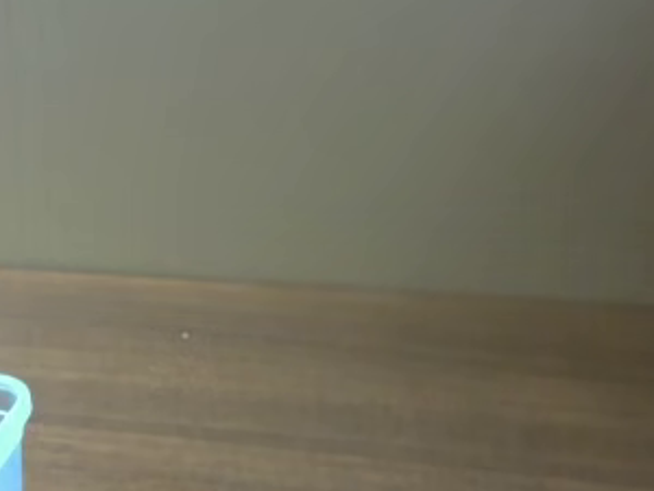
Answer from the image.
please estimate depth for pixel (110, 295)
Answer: Maybe 581 millimeters.
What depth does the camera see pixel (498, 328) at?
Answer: About 599 millimeters.
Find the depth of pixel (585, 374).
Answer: 544 millimeters or so.
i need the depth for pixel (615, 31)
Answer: About 582 millimeters from the camera.
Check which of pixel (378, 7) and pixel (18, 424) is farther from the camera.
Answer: I'd go with pixel (378, 7).
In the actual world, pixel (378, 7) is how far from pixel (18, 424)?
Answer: Looks like 421 millimeters.
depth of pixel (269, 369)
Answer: 499 millimeters or so.
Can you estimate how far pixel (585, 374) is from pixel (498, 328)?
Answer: 79 millimeters or so.
